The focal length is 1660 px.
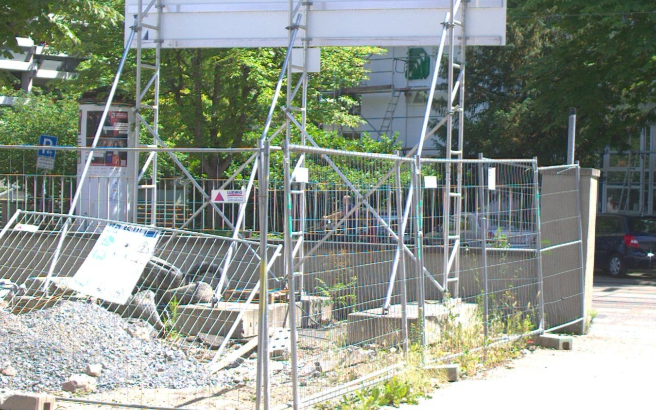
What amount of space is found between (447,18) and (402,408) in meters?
8.11

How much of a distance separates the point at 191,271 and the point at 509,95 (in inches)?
1052

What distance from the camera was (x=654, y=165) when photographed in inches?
2066

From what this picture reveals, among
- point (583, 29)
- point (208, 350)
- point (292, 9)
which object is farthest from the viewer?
point (583, 29)

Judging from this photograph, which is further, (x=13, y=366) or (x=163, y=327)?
(x=163, y=327)

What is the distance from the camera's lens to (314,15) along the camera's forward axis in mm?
20520

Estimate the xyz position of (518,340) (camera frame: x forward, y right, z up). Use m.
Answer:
(16.80, 1.92, -1.35)

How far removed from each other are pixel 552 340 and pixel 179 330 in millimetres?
4003

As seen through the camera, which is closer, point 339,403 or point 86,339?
point 339,403

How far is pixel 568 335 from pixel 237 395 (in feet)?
23.4

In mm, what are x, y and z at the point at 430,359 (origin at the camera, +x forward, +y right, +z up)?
(14161, 870, -1303)

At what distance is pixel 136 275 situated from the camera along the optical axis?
18.4m

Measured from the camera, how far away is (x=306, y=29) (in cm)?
1996

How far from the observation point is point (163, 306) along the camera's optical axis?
59.4 feet

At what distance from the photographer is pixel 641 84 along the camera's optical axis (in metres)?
42.2

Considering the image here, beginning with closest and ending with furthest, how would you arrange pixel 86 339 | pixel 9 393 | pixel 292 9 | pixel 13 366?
pixel 9 393, pixel 13 366, pixel 86 339, pixel 292 9

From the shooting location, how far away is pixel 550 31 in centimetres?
4344

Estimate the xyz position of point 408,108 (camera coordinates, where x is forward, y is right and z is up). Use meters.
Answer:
(57.93, 2.78, 3.32)

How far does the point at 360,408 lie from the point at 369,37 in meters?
8.44

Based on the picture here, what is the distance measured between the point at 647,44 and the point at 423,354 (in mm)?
23704

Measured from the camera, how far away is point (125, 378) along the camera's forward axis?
13.6 metres

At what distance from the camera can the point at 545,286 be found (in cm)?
1977
